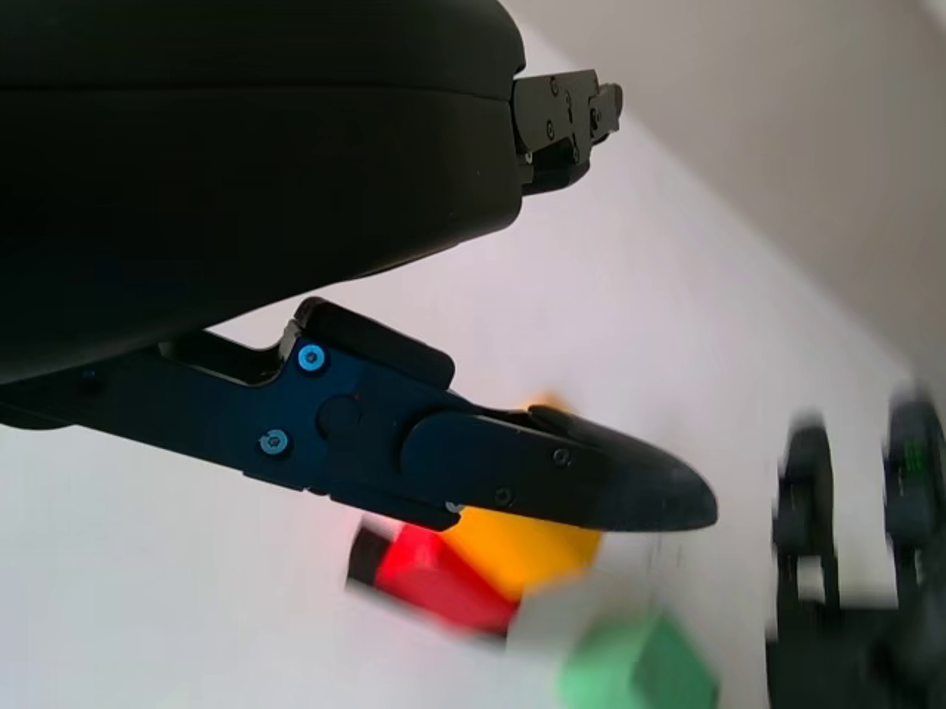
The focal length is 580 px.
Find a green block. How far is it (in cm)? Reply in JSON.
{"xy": [636, 663], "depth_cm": 23.8}
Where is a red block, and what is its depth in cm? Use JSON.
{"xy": [422, 572], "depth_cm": 21.4}
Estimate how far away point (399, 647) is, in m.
0.235
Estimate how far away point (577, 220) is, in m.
0.420
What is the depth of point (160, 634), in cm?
19.5
